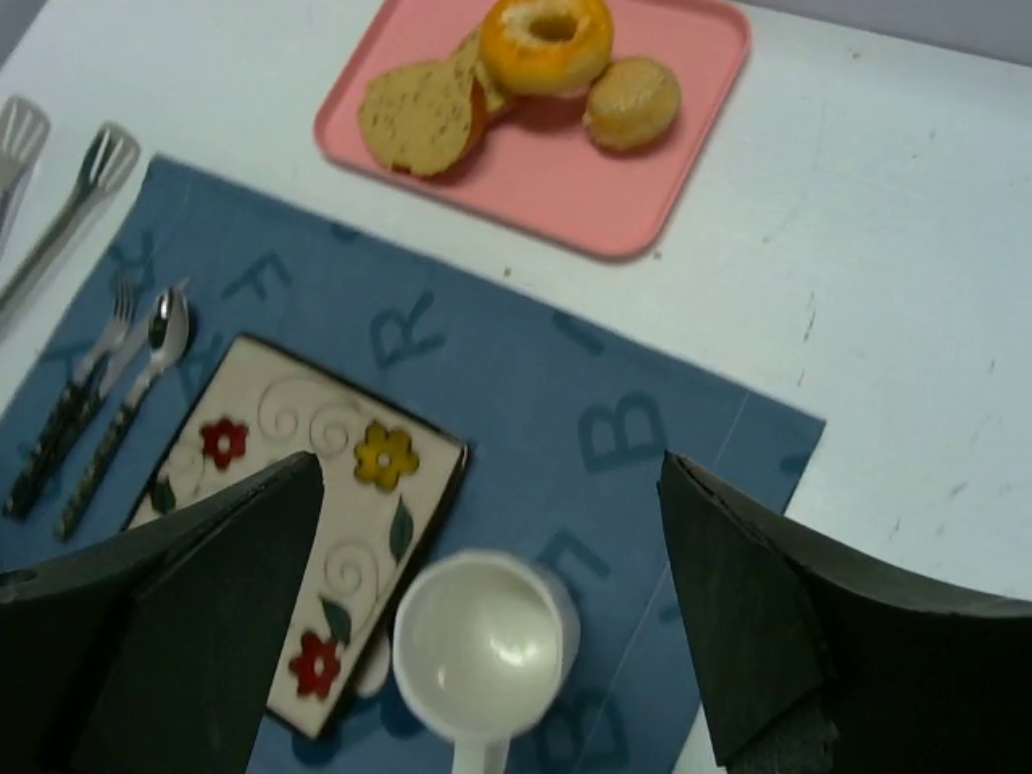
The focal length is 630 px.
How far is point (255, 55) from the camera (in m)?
0.574
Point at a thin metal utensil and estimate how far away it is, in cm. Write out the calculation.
Position in the image: (113, 153)
Edge pixels: (20, 305), (126, 132)
Size in pixels = √((126 − 20)² + (305 − 132)²) = 203 px
True size ≈ 18.5 cm
Depth = focal length × true size / size in pixels = 630 × 18.5 / 203 = 57.4 cm
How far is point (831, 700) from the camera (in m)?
0.073
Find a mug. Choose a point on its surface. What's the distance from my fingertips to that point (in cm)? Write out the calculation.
Where the fingertips would meet: pixel (489, 467), depth ≈ 14.9 cm
Mug: pixel (486, 624), depth ≈ 35.6 cm
Ahead = object depth − fingertip depth = 35.6 − 14.9 = 20.7 cm
Right of the fingertips ≈ -1.1 cm
Down from the fingertips ≈ 11.2 cm
Total distance = √(ahead² + right² + down²) = √(20.7² + (-1.1)² + 11.2²) = 23.6 cm
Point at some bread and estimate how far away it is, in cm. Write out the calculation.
Position in the image: (421, 112)
Edge pixels: (422, 62), (422, 176)
Size in pixels = 176 − 62 = 114 px
True size ≈ 8.3 cm
Depth = focal length × true size / size in pixels = 630 × 8.3 / 114 = 45.9 cm
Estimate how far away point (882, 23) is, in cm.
44.7
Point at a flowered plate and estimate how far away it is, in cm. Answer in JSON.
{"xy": [392, 468], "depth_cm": 43.1}
